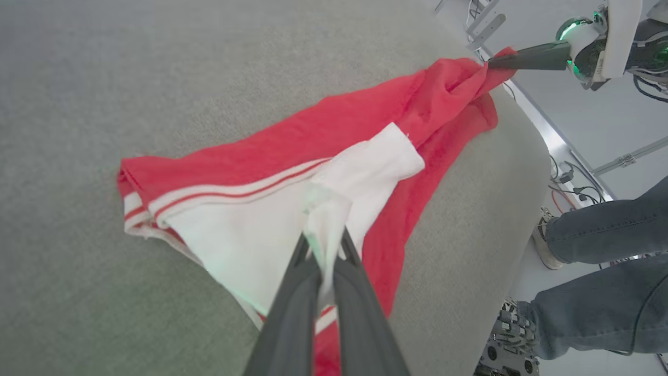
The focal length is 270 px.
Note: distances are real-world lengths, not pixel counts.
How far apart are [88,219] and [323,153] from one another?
6.65 inches

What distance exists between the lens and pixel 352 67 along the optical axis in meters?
0.339

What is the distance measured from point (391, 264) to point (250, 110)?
7.30 inches

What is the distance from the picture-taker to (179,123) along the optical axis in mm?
211

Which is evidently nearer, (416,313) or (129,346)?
(129,346)

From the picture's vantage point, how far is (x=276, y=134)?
0.760 ft

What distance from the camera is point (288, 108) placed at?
10.31 inches

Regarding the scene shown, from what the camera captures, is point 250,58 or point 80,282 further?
point 250,58

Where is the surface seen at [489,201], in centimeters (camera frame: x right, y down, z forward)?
(19.6, 1.6, 34.1)

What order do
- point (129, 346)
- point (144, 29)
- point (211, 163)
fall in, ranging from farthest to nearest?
point (144, 29) → point (211, 163) → point (129, 346)

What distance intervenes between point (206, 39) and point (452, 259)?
339 millimetres

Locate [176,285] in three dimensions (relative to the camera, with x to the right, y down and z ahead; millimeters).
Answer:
(-95, 59, 162)

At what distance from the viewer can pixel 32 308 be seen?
13.1cm

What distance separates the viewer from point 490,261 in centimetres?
30.0

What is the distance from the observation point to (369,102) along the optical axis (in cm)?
29.7

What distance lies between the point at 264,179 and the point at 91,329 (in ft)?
0.420

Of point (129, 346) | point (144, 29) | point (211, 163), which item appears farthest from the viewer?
point (144, 29)

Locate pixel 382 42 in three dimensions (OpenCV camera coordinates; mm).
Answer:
(75, -224, 408)

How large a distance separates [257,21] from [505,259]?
1.338 feet

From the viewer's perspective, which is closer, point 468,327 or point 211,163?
point 211,163

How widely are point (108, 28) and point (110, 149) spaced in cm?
14.3

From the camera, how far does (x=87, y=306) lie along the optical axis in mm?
141

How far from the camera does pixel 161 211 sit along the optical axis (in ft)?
0.530
